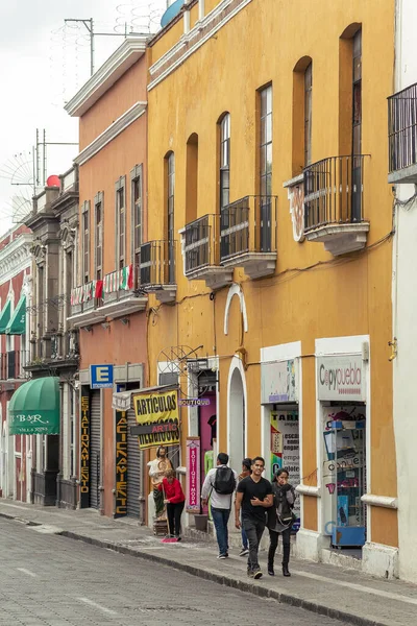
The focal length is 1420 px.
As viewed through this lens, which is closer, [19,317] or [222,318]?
[222,318]

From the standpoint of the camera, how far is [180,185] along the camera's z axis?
90.9 ft

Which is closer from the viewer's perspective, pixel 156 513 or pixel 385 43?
pixel 385 43

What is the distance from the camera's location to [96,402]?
120 ft

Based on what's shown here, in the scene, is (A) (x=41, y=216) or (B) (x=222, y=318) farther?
(A) (x=41, y=216)

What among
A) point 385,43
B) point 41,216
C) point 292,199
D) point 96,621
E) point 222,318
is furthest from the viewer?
point 41,216

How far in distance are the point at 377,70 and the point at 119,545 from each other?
1094 cm

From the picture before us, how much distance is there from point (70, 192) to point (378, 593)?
80.7 feet

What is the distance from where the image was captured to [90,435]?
36.8 m

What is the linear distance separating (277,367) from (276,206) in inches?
97.4

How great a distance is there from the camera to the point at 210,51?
25719 millimetres

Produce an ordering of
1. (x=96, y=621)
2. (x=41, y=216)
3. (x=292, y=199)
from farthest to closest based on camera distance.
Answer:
(x=41, y=216) > (x=292, y=199) > (x=96, y=621)

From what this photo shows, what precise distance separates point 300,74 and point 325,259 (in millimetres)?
3144

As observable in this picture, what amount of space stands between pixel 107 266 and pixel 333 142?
15.4 metres

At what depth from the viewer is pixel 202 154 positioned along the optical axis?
85.9ft

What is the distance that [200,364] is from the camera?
26.3 m

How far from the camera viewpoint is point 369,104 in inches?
714

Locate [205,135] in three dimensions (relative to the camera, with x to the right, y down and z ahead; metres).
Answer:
(-0.05, -3.24, 25.98)

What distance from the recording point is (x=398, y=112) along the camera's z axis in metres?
16.4

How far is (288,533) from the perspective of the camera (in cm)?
1831

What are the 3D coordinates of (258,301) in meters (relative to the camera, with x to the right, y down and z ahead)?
(0.80, -0.19, 23.03)

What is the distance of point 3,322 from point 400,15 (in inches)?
1345

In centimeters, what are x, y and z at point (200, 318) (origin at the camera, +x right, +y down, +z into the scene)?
(-15, 11, 2648)
